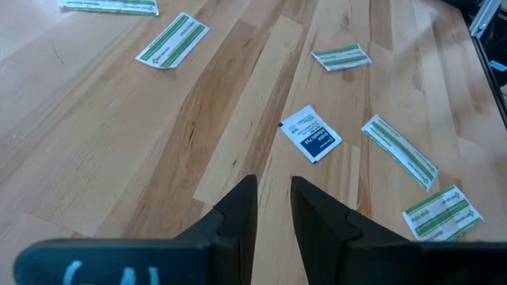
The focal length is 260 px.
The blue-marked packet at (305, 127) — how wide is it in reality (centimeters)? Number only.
5.1
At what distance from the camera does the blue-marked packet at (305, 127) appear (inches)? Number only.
10.0
